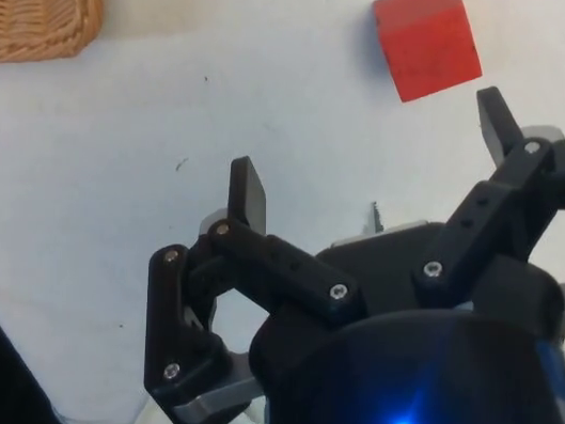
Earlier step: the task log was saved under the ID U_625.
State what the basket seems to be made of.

Wicker or rattan

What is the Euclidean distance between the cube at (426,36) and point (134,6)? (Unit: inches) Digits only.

7.5

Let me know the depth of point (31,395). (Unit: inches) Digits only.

41.7

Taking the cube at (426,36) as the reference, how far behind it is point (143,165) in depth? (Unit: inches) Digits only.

5.4

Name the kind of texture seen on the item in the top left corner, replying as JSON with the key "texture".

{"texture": "woven"}

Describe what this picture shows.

A black two-fingered gripper is open above a white surface, with a red block near the top right and part of a wicker basket in the top left corner.

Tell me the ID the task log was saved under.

The task log was saved under the ID U_625.

